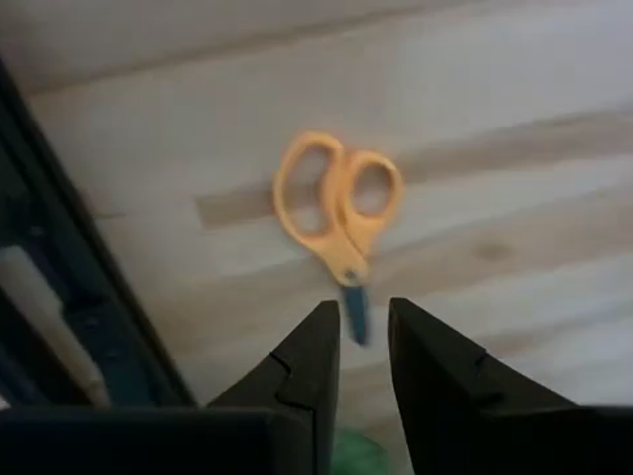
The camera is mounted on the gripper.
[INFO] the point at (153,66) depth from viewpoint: 158 millimeters
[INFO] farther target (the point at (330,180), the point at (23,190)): the point at (330,180)
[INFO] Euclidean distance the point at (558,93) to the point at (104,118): 188 millimeters
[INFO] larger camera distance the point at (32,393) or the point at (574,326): the point at (574,326)
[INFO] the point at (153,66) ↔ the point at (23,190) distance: 62 millimeters
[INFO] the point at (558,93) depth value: 182 millimeters
